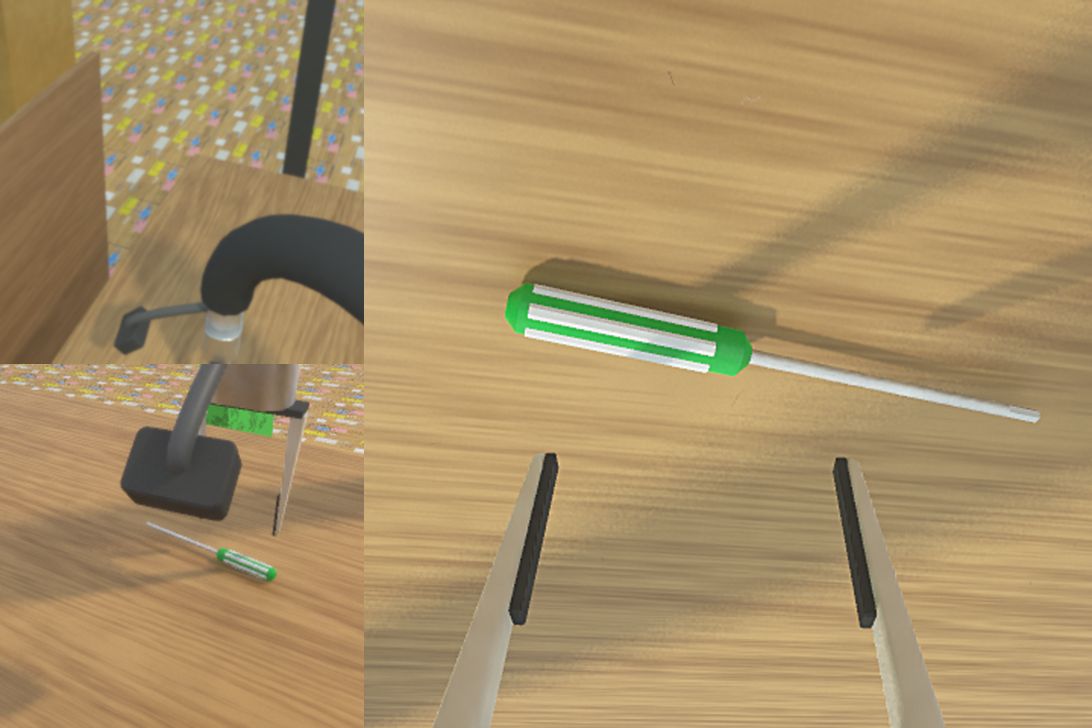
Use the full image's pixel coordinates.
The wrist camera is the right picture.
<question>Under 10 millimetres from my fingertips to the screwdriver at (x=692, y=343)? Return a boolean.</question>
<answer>false</answer>
